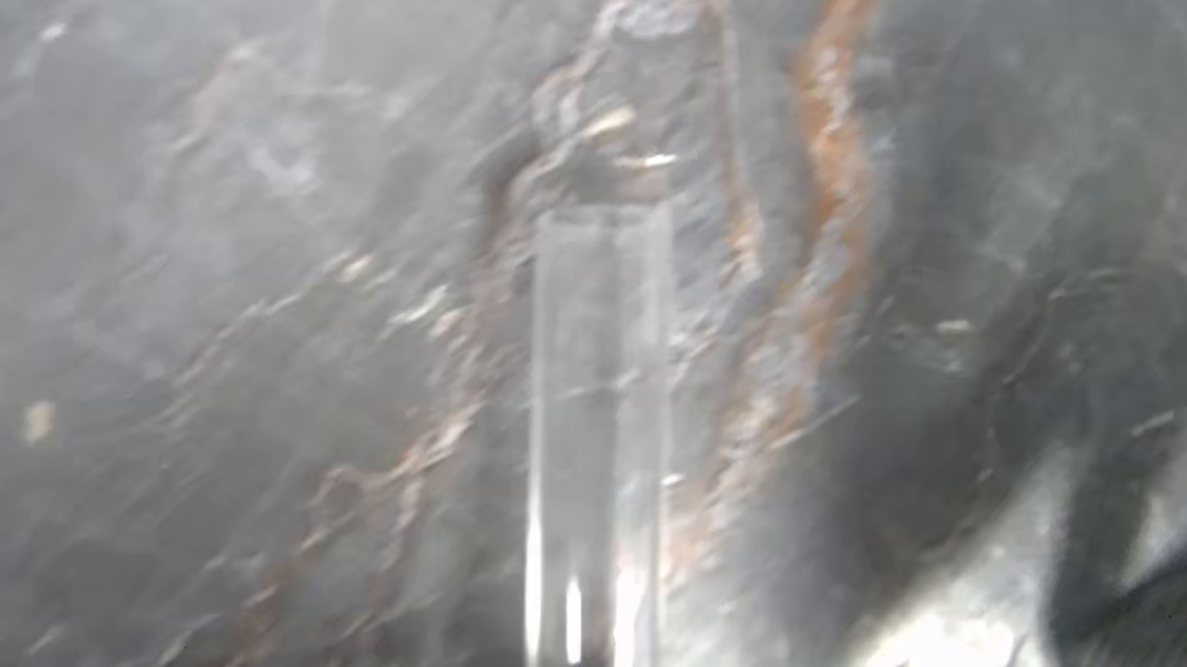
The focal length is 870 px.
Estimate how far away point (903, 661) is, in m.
0.109
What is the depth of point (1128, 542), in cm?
11.5
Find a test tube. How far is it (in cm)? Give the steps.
Pixel: (605, 222)
Edge pixels: (525, 640), (653, 643)
Size in pixels = √((653 − 525)² + (643 − 640)²) = 128 px
Real size ≈ 1.6 cm
Distance from the camera = focal length × real size / size in pixels = 870 × 1.6 / 128 = 10.9 cm
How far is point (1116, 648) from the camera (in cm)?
10.9
